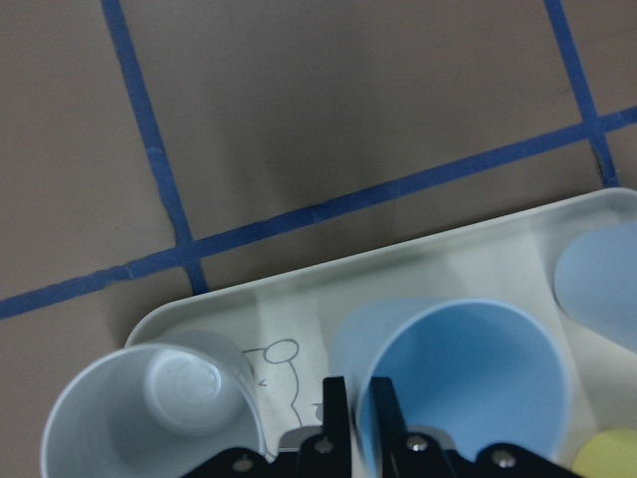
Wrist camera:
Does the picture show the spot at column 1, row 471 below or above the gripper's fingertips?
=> below
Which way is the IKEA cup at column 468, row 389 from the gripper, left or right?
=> right
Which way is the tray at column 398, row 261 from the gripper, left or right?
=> right
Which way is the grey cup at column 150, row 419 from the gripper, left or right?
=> left
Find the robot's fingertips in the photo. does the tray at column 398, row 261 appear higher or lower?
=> higher
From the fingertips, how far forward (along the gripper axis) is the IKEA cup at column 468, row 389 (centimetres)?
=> 4.6 centimetres
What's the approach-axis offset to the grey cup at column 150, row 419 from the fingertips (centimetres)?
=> 5.6 centimetres
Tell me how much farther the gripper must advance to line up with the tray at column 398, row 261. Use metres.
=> 0.088 metres
